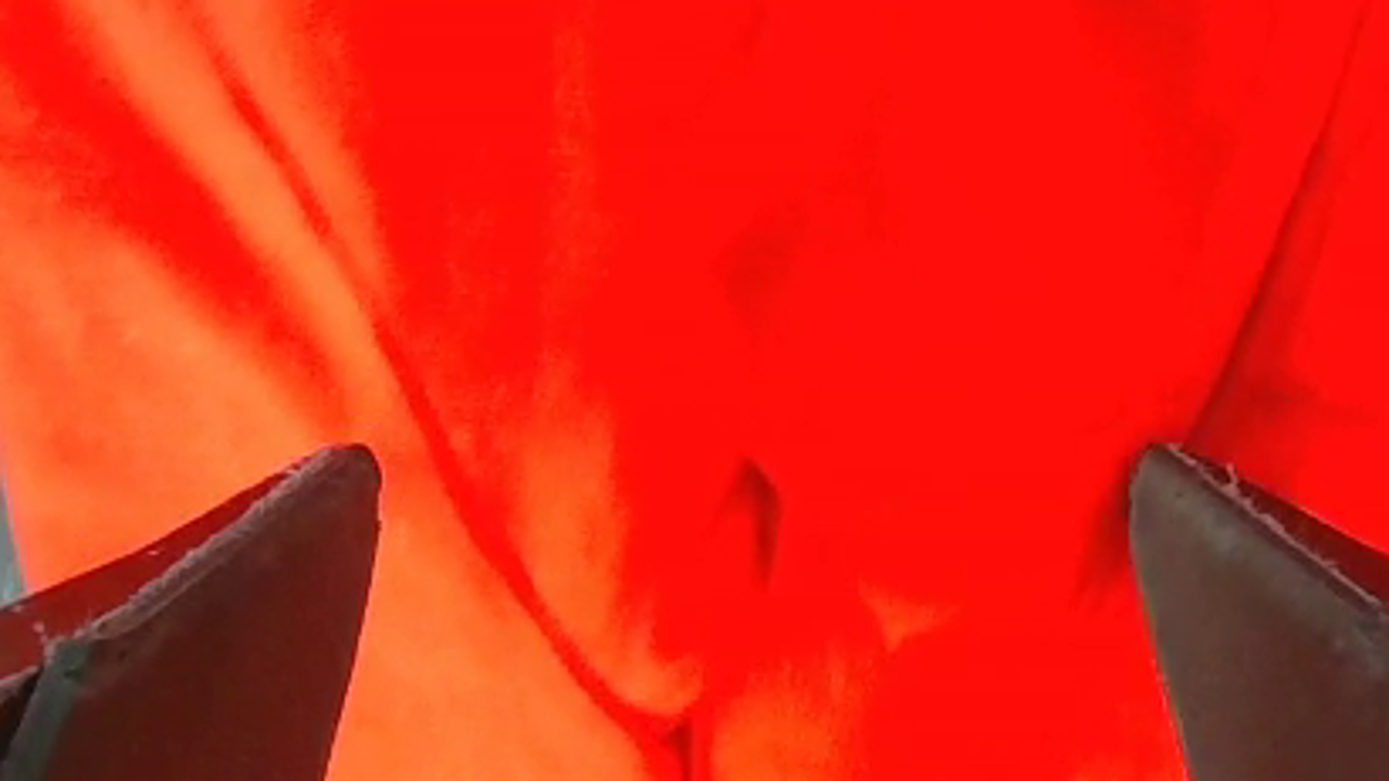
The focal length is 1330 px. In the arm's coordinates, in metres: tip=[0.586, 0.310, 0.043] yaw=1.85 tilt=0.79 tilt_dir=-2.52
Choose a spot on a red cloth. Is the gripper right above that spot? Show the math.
Red cloth: pixel (755, 21)
Spot straight below the gripper: (773, 461)
Offset right in the image ≈ -0.001 m
Offset up in the image ≈ 0.050 m
Image right, in the arm's axes = (cos(yaw), sin(yaw)) = (cos(1.85), sin(1.85)) = (-0.276, 0.961)
Image up, in the arm's axes = (-sin(yaw), cos(yaw)) = (-0.961, -0.276)
Move = offset right × image right + offset up × image up = -0.001 × (-0.276, 0.961) + 0.050 × (-0.961, -0.276) = (-0.048, -0.015) m
New position = tip + move = (0.586, 0.310) + (-0.048, -0.015) = (0.538, 0.295) m
Length of the move = √((-0.048)² + (-0.015)²) = 0.050 m
Lined up (within 0.02 m)? 0.050 ≥ 0.02, so no
